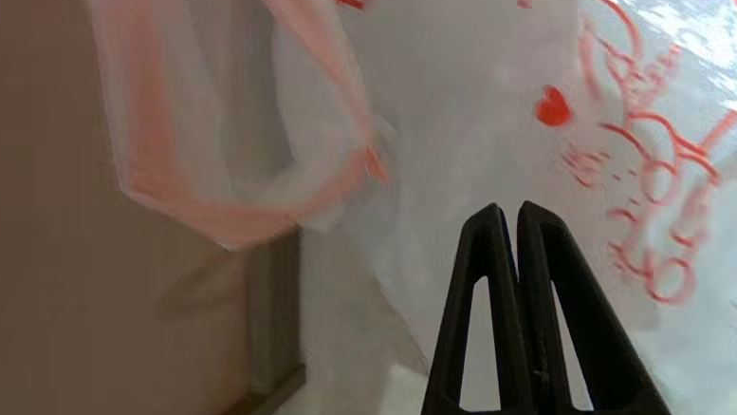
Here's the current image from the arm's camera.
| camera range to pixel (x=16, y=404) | 235 millimetres. |
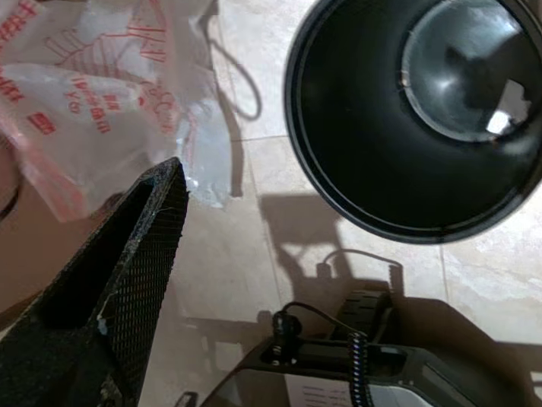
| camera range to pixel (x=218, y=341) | 1027 millimetres. |
